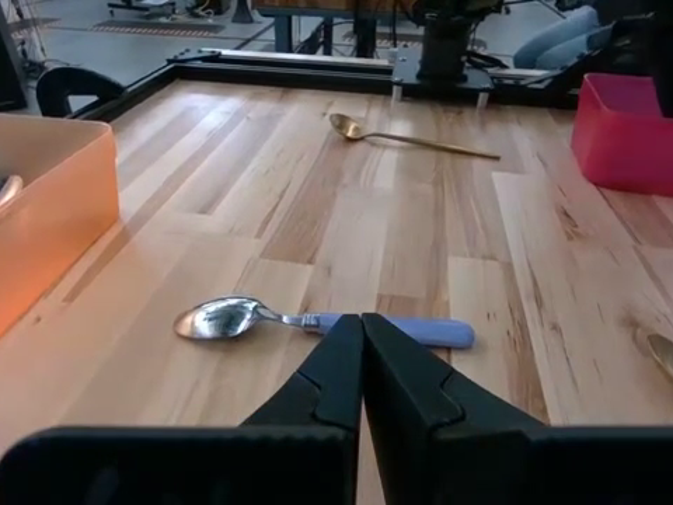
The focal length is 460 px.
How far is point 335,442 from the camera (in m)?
0.034

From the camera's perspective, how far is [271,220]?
34.7cm

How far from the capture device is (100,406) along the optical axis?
211mm

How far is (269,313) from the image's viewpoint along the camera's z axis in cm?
25.9

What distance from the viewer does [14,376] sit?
0.222 metres

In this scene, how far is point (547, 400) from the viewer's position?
0.224m

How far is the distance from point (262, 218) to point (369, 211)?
0.084 m

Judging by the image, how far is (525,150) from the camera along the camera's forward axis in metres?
0.468

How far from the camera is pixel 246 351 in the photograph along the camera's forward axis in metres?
0.242

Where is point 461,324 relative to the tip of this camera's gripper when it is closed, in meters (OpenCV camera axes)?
(0.062, 0.020, 0.143)

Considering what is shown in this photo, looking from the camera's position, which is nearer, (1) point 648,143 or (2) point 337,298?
(2) point 337,298

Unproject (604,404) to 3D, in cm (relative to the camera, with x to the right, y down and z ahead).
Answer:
(13.1, 7.4, 22.3)

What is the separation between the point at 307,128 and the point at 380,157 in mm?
103

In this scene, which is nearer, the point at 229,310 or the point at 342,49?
the point at 229,310

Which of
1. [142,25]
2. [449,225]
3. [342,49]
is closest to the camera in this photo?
[449,225]

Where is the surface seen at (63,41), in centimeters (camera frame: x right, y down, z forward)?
(-251.2, -194.3, 408.4)

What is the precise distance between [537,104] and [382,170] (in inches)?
11.25

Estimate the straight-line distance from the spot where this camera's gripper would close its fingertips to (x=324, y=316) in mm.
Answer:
147

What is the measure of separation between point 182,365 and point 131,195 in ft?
0.644

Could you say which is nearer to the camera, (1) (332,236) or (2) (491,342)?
(2) (491,342)

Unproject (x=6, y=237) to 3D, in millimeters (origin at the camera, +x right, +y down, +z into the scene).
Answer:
(-176, -8, 235)

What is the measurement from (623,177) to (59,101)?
0.588 metres

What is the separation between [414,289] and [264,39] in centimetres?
459.8

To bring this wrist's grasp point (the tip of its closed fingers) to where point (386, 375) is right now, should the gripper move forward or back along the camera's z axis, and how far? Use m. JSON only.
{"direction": "back", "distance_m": 0.031}

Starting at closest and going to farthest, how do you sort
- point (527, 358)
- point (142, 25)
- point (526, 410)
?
point (526, 410) < point (527, 358) < point (142, 25)

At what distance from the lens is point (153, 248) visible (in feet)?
1.026

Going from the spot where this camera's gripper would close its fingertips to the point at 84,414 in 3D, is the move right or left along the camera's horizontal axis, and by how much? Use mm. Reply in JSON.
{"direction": "left", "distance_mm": 125}
